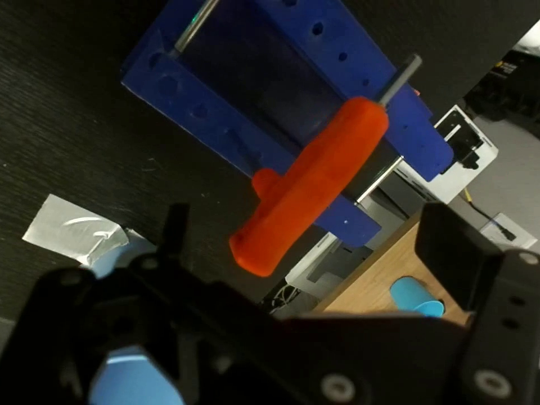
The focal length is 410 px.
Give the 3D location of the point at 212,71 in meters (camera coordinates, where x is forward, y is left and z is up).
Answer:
(0.262, 0.037, 0.085)

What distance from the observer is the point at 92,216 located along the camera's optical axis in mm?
317

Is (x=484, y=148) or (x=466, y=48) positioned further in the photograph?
(x=484, y=148)

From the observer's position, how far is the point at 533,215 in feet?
4.080

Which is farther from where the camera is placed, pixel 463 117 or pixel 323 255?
pixel 323 255

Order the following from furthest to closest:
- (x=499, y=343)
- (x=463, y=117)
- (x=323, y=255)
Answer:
(x=323, y=255) > (x=463, y=117) > (x=499, y=343)

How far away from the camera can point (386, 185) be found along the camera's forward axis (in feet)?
3.950

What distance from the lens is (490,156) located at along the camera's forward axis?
1.149 m

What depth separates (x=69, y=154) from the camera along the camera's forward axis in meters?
0.286

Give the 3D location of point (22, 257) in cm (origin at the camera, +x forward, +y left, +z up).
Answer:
(32.0, 20.1, -4.5)

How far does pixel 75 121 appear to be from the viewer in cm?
27.5

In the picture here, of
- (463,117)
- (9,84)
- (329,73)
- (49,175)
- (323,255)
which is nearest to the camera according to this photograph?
(329,73)

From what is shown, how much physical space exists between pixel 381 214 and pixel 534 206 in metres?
0.426

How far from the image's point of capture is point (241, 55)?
0.861 ft

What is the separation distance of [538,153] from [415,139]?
1.280 m

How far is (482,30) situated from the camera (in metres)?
0.320

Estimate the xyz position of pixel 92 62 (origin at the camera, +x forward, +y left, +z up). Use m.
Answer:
(0.259, 0.115, 0.091)

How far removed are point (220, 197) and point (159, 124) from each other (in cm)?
8.1

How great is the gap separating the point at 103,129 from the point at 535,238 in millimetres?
1276

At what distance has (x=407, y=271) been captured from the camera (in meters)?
0.847

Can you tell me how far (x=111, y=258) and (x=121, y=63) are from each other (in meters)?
0.142

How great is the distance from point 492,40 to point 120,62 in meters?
0.278

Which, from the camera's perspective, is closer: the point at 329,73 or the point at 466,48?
the point at 329,73
